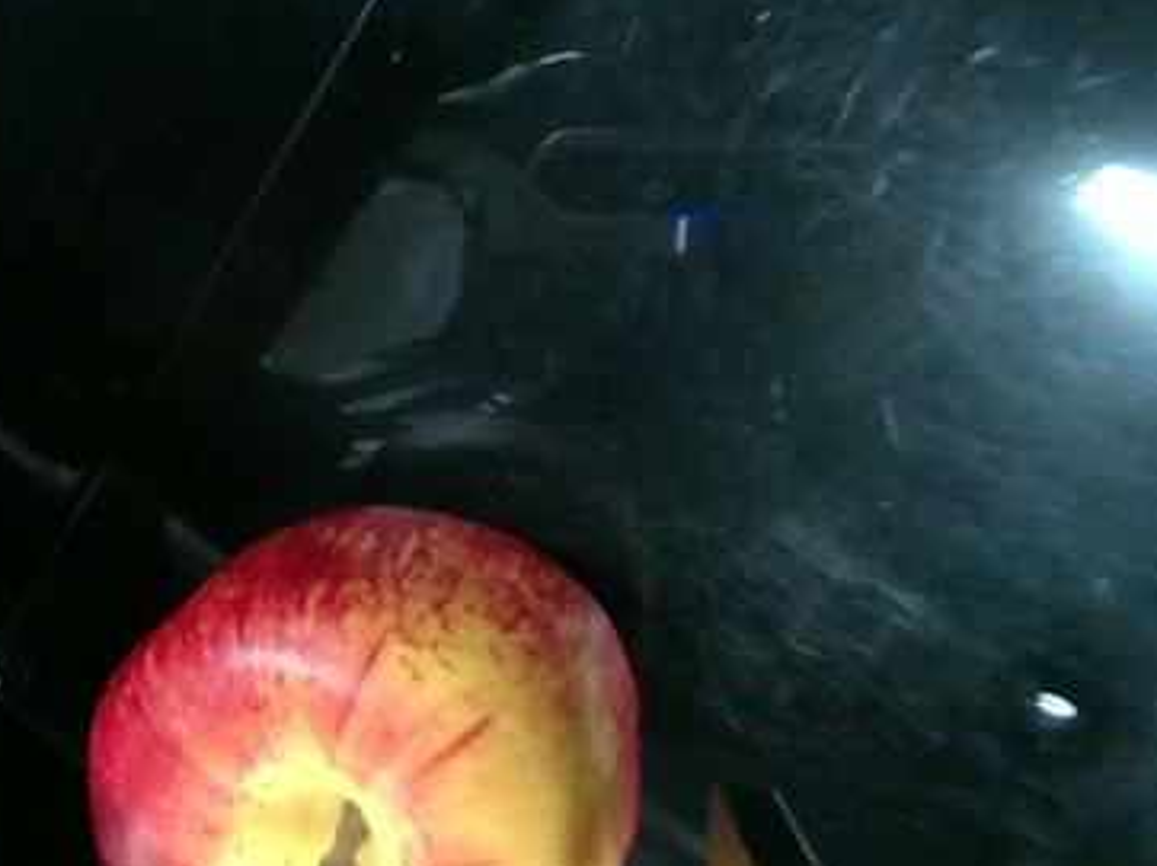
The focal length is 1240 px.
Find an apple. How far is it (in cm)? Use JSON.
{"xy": [365, 771], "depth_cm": 14.2}
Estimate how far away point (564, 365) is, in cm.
19.7
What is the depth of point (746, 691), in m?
0.198
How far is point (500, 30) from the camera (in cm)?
19.1
